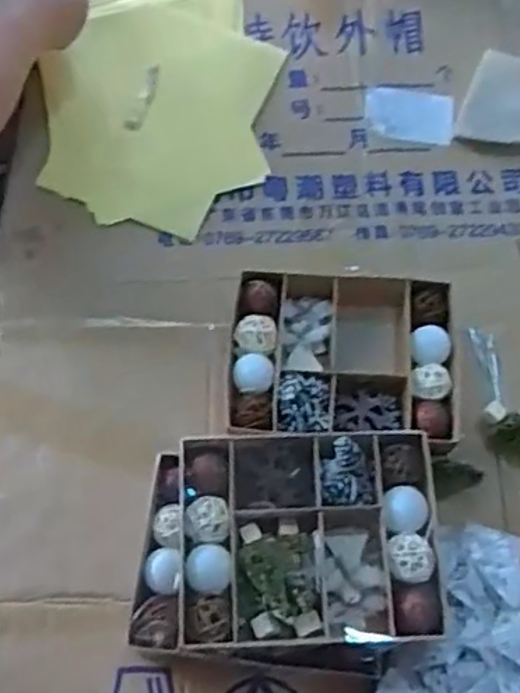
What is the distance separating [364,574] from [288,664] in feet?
0.306

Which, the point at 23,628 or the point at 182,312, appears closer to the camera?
the point at 23,628

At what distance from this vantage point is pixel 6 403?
0.766m

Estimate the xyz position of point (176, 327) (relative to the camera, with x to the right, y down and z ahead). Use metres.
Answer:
(-0.084, -0.019, 0.803)

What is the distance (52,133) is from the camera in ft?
2.957

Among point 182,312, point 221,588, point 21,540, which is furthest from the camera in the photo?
point 182,312

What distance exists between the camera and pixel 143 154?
0.880 metres

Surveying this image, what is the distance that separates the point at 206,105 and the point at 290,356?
1.070ft

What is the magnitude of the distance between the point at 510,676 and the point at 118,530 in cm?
34.3

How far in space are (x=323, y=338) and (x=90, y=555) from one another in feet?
0.975

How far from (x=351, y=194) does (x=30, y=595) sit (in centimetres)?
51.9

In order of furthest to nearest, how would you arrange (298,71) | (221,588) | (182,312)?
(298,71), (182,312), (221,588)

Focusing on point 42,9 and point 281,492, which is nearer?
point 281,492

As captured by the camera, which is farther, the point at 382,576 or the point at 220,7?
the point at 220,7

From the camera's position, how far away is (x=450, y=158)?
0.885 metres

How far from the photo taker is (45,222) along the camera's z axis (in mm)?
856

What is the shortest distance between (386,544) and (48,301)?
419 millimetres

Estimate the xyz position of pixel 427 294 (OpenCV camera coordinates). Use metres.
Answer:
(0.161, -0.051, 0.773)

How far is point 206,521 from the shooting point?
0.641 metres

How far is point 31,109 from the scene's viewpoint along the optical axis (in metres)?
0.908

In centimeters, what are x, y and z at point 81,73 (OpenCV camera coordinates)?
(-20.3, -31.1, 90.8)

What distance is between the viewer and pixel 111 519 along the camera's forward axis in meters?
0.701

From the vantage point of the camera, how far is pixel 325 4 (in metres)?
0.968
